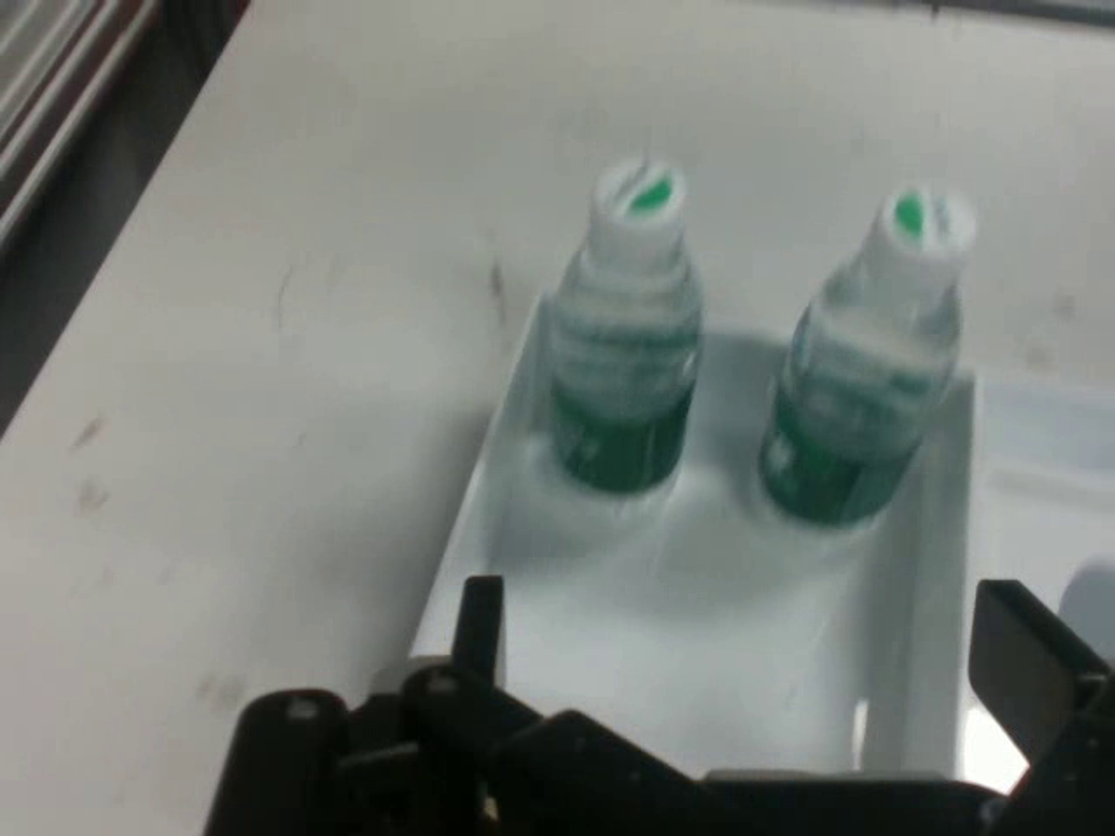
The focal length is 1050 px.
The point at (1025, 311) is 0 inches above the table.
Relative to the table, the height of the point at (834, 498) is 2 inches.
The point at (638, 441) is 3 inches above the table.
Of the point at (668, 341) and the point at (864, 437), the point at (864, 437) is lower.
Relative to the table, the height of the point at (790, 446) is 3 inches.
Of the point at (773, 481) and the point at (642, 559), the point at (642, 559) is lower.
